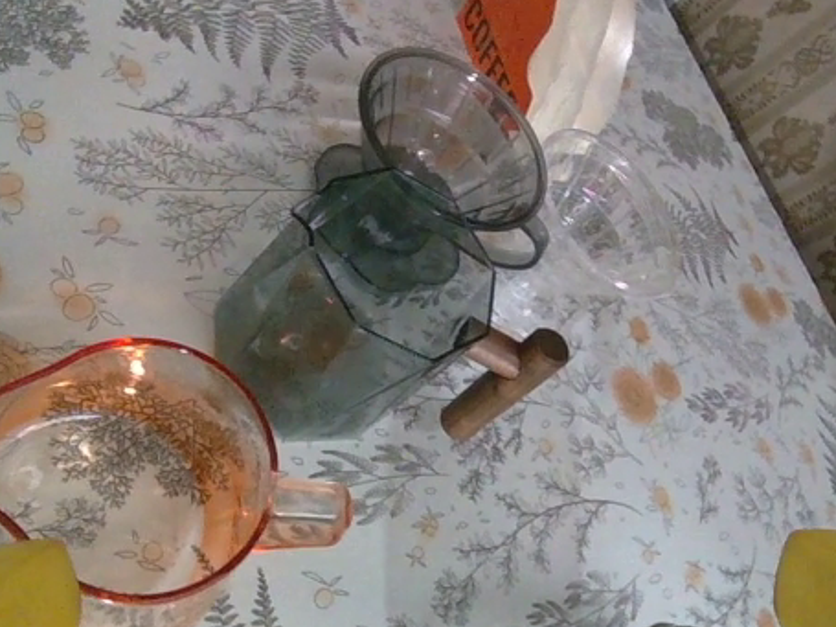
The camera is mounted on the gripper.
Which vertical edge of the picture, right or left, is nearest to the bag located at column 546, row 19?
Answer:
Right
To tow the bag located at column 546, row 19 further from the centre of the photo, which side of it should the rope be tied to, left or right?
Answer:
Right
